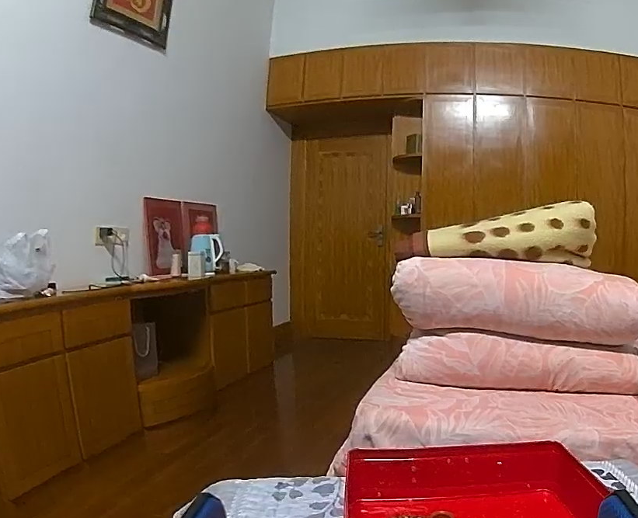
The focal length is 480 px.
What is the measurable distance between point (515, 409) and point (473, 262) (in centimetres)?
37.0

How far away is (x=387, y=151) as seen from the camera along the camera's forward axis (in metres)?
4.050

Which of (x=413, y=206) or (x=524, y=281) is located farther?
(x=413, y=206)

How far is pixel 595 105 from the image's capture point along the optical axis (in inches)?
121.14

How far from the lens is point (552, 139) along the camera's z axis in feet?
10.466

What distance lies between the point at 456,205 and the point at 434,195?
17.9 centimetres

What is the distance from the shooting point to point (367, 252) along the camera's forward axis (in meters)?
4.101

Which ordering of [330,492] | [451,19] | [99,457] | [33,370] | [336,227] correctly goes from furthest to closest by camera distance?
[336,227], [451,19], [99,457], [33,370], [330,492]

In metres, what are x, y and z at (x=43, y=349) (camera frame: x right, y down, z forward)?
(-0.955, 0.245, 1.418)

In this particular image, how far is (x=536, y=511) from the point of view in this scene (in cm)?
42.7

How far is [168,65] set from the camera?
2.716 meters

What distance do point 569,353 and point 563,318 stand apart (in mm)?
91

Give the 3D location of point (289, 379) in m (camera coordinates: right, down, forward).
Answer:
(-0.186, 0.712, 2.803)

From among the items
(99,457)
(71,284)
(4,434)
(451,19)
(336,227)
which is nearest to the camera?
(4,434)

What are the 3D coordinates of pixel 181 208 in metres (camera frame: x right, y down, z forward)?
(-0.869, -0.341, 2.930)

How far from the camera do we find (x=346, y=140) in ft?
13.793

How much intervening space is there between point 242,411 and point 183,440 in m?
0.421

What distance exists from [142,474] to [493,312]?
1338 millimetres

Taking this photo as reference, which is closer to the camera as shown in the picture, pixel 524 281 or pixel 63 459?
pixel 524 281

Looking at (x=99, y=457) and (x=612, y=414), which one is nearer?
(x=612, y=414)

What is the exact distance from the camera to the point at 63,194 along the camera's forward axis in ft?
6.652

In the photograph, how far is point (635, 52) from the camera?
298.5 centimetres

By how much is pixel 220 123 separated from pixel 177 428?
2166 mm
